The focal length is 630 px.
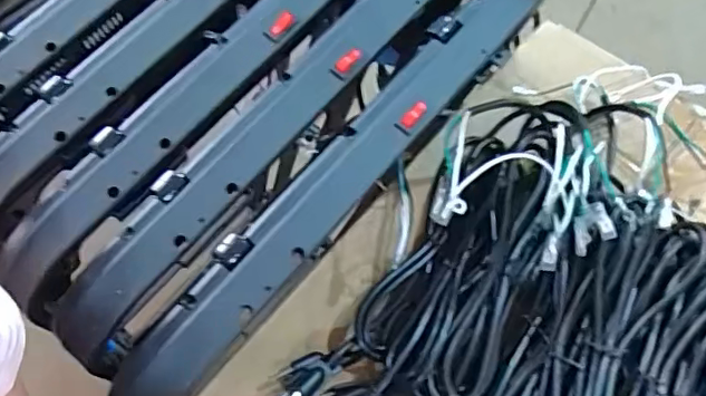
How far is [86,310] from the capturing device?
15.68 inches

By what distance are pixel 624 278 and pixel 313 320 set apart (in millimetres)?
246

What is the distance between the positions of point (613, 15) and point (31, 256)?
1.84 m

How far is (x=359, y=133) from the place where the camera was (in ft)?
1.46

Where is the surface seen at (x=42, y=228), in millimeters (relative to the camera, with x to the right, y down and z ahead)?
(-218, 21, 417)

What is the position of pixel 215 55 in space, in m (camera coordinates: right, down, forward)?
(-0.106, -0.110, 0.475)

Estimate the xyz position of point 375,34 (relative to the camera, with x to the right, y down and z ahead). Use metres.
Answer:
(0.016, -0.126, 0.489)

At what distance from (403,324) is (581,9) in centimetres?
162.4

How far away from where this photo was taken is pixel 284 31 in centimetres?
48.4

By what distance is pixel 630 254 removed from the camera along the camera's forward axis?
1.705 feet

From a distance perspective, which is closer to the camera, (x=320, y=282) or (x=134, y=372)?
(x=134, y=372)

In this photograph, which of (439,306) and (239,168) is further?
(439,306)

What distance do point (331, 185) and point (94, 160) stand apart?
0.17 m

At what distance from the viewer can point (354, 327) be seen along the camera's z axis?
0.53 meters

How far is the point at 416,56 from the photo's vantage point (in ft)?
1.57

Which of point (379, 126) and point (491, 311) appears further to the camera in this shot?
point (491, 311)

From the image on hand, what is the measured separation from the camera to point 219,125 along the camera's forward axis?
44.4cm

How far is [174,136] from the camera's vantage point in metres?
0.44

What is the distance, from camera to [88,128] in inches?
17.27

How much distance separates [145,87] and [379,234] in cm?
24.1

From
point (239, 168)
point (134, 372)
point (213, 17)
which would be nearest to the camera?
point (134, 372)

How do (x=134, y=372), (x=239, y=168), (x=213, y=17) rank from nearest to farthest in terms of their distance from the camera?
(x=134, y=372) < (x=239, y=168) < (x=213, y=17)
